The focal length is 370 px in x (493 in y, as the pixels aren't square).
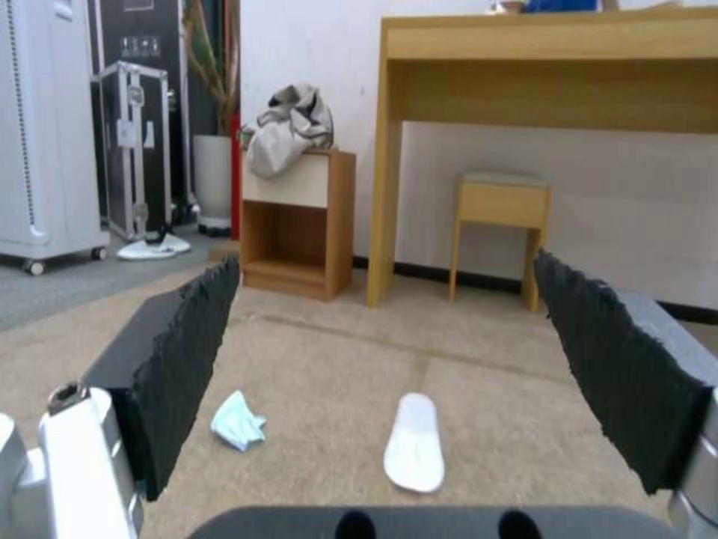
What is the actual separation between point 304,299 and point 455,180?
0.814m

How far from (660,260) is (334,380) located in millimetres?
1433

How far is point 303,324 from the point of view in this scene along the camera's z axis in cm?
119.2

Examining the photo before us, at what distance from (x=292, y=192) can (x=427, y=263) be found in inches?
28.48

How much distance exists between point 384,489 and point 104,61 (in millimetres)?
2931

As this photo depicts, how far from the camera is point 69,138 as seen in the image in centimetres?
151.6

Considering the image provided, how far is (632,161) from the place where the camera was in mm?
1475

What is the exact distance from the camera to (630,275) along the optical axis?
152.0 centimetres

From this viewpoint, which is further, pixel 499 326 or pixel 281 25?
pixel 281 25

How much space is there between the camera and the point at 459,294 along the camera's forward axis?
1582mm

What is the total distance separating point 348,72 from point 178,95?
4.233 feet

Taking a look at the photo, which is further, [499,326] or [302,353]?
[499,326]

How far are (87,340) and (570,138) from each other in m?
1.807

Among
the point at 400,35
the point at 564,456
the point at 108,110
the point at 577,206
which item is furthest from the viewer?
the point at 108,110

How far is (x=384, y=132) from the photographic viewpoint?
4.278ft

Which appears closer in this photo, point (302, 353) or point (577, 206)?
point (302, 353)

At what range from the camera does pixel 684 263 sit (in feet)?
4.788

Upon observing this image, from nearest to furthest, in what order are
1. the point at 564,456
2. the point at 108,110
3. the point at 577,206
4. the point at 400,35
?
the point at 564,456, the point at 400,35, the point at 577,206, the point at 108,110

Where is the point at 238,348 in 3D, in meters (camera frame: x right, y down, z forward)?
(-0.341, 0.166, 1.020)

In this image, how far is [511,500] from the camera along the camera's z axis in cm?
60.7

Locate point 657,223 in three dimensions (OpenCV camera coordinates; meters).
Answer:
(1.207, -0.141, 1.472)

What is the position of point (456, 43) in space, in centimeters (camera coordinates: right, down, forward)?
(31.4, -55.5, 118.5)

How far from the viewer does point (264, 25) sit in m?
1.862
